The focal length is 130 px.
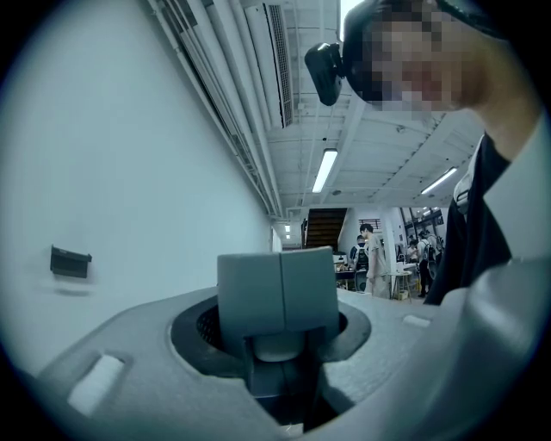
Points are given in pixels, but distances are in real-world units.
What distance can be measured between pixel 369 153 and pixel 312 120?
1314 millimetres

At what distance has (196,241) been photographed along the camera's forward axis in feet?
3.371

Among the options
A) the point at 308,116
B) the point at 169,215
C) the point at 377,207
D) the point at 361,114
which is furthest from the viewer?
the point at 377,207

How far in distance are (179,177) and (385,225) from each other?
4671 millimetres

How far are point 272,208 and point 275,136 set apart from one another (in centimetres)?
222.3

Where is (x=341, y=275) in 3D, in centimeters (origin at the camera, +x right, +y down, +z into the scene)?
(154.2, 126.9, 255.4)

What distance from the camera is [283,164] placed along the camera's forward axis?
7.851 ft

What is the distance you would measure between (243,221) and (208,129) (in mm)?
1429

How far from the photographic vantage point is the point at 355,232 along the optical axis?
3530 millimetres

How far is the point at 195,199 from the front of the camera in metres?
1.024

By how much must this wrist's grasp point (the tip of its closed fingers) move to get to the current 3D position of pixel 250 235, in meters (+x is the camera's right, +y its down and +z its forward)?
(-0.418, 0.287, 2.397)

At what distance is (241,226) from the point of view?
6.792 feet

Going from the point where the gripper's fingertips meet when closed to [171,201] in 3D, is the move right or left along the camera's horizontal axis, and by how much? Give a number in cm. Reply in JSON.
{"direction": "left", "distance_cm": 70.8}

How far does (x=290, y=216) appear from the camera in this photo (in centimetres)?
419.3

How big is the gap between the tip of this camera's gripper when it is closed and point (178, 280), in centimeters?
103.4

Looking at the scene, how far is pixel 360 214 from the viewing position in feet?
11.868

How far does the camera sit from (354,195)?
10.939ft

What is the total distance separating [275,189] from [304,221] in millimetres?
2123

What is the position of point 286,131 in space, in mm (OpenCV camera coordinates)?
(210, -1273, 1692)

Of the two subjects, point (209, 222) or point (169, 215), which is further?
point (209, 222)

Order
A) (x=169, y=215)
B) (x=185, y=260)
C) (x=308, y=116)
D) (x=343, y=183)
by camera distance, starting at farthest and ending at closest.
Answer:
(x=343, y=183)
(x=308, y=116)
(x=185, y=260)
(x=169, y=215)

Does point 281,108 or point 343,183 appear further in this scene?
point 343,183

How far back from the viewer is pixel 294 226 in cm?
452.4

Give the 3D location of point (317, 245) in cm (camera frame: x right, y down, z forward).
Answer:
(165.8, 98.5, 455.8)

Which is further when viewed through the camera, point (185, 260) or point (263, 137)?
point (263, 137)

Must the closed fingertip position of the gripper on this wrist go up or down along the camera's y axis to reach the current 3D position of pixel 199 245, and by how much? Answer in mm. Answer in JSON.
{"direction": "down", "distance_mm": 193}

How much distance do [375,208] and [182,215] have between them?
15.797 feet
